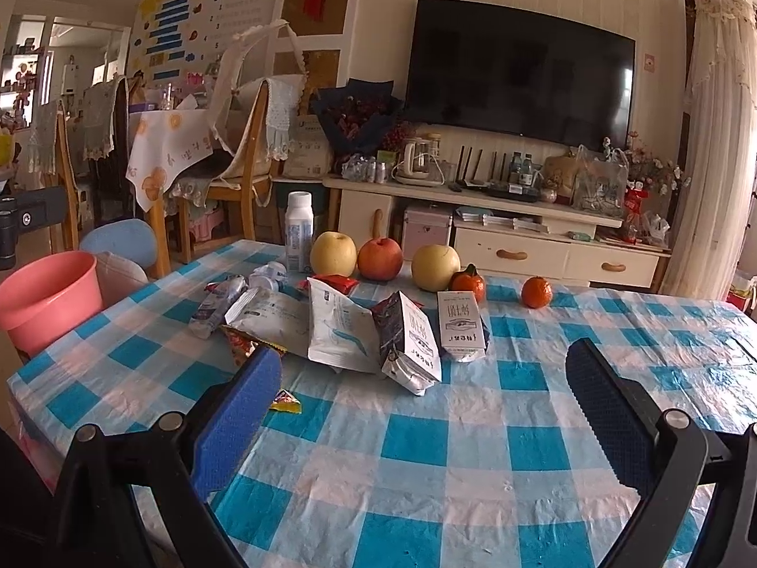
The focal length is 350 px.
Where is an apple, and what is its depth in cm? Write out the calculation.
Pixel: (381, 256)
Edge pixels: (357, 259), (403, 259)
Apparent span = 403 - 357 = 46 px
Actual span ~ 7.6 cm
Distance from the camera = focal length * actual span / apparent span = 350 * 7.6 / 46 = 57.8 cm
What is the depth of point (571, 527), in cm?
18.6
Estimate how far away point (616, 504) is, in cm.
20.0
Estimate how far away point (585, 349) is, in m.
0.10
